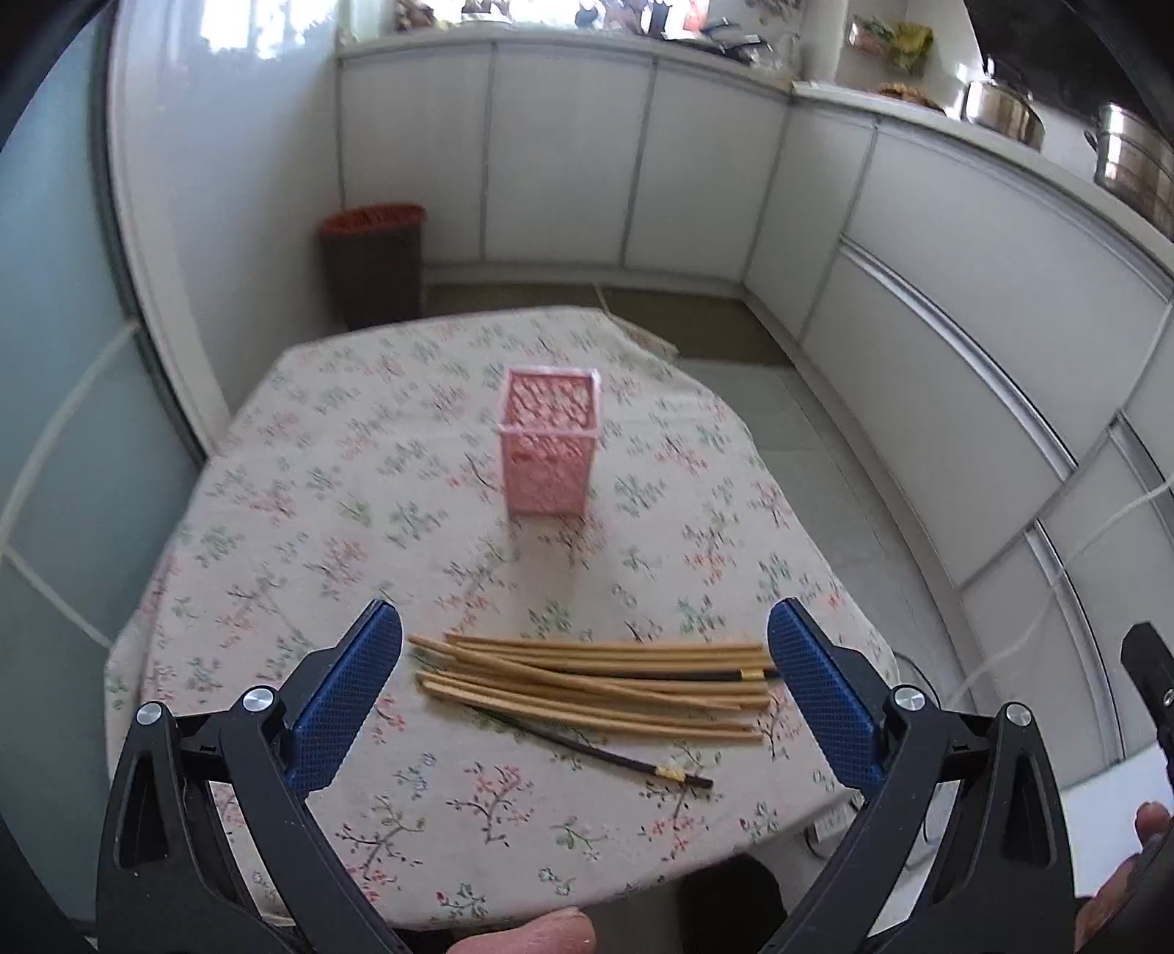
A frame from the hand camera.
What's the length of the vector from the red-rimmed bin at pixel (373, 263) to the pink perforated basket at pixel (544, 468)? 815 millimeters
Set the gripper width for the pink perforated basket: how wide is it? 69 millimeters
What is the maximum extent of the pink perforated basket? 121 millimeters
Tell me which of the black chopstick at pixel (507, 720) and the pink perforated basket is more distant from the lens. the pink perforated basket
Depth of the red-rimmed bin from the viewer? 838 millimeters
